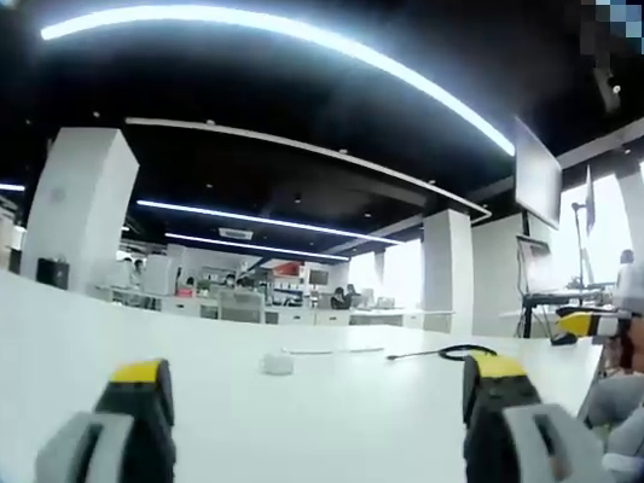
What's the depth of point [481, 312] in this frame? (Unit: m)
4.72
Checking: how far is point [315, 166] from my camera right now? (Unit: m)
3.66
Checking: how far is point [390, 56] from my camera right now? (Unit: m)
1.53
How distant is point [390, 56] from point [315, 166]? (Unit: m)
2.24
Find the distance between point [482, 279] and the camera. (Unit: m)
4.89
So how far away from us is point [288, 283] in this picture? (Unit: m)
6.26
